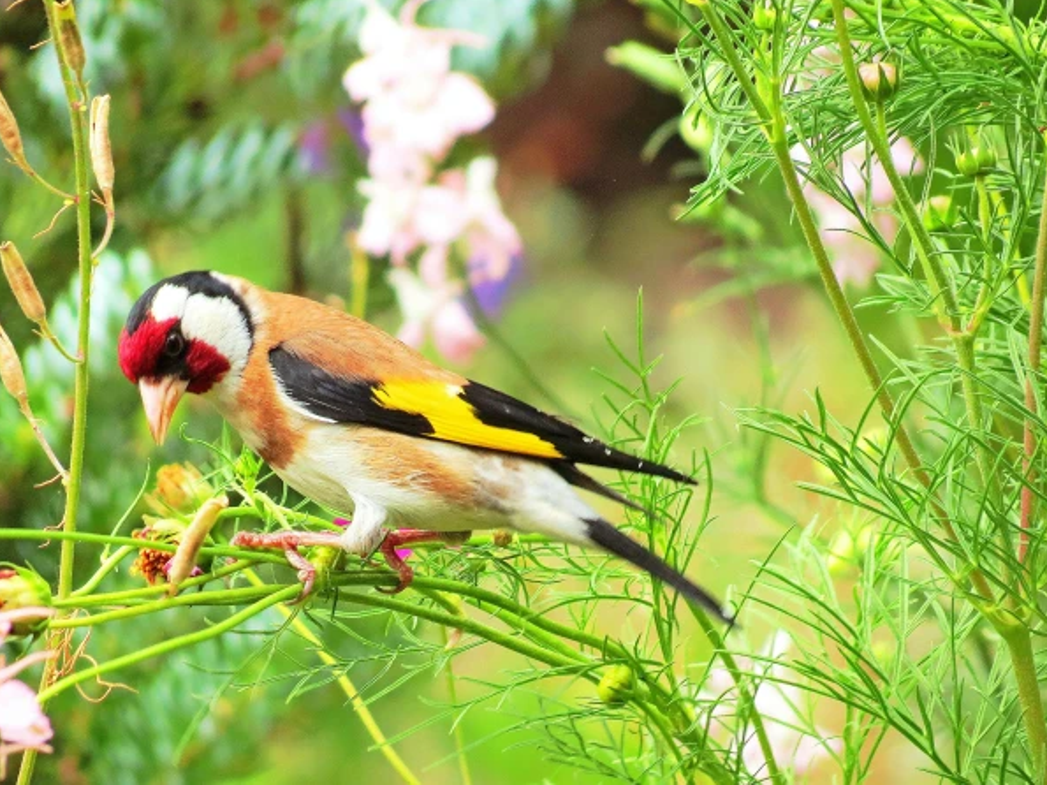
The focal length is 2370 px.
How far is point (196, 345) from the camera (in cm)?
46.6
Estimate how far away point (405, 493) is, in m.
0.433
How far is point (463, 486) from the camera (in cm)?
43.7
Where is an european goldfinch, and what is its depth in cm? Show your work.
Pixel: (372, 425)
Edges: (129, 324), (725, 615)
Size in the image = sqrt((725 - 129)**2 + (615 - 324)**2) = 663 px
Real size ~ 12.7 cm
Distance from the camera = focal length * real size / size in the image = 2370 * 12.7 / 663 = 45.4 cm
